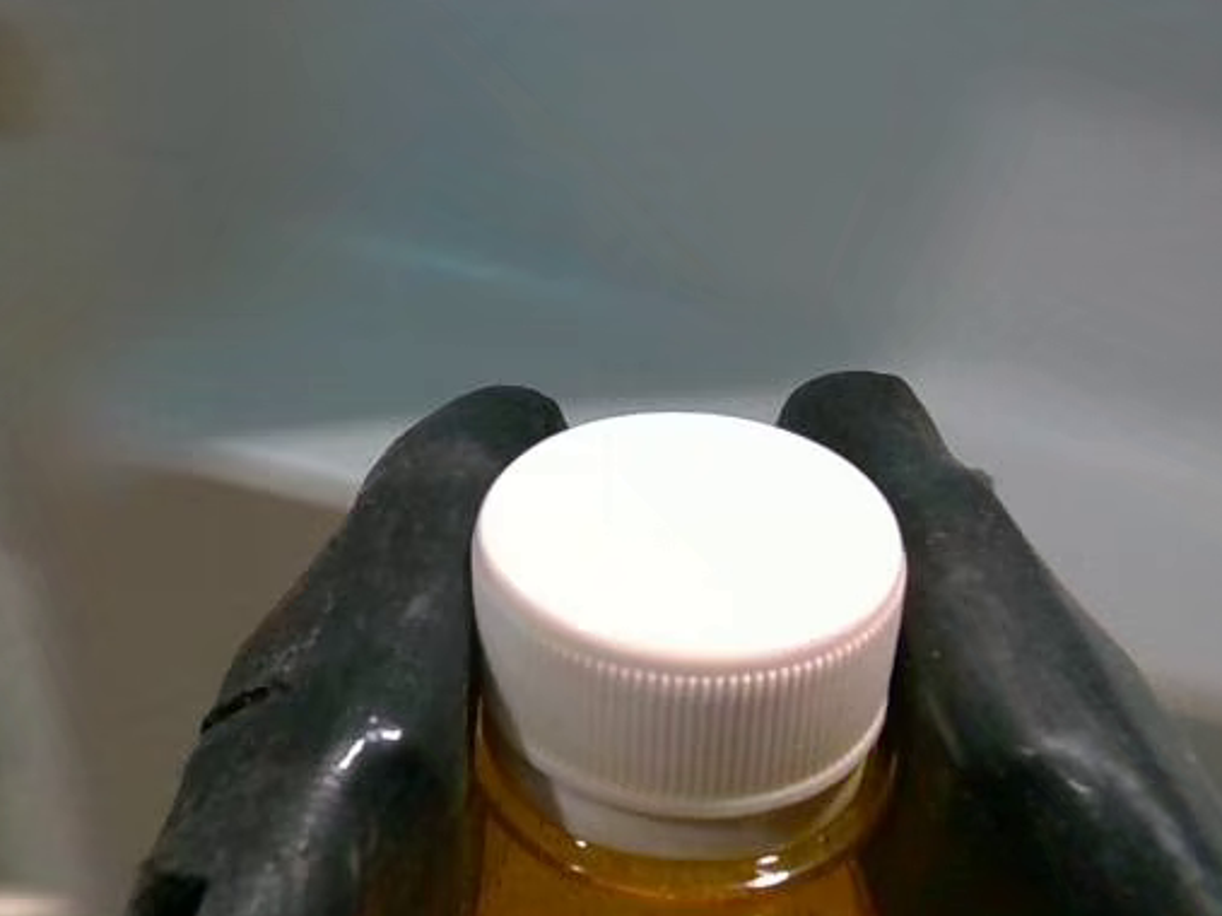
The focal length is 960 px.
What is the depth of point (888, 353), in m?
0.19
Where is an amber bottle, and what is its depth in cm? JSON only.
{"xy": [673, 905], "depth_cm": 6.0}
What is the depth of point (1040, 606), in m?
0.06
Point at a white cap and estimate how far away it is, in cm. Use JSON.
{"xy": [688, 603], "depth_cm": 5.8}
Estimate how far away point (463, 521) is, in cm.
6.9
